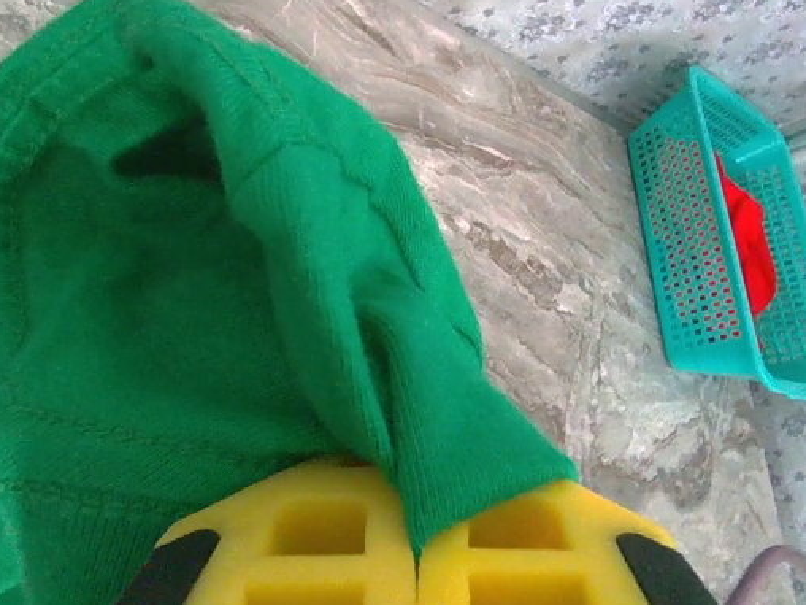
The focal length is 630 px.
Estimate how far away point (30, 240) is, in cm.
9.6
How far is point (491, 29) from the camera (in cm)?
63.0
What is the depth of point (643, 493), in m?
0.56
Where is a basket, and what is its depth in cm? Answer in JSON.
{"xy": [792, 348], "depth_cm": 74.4}
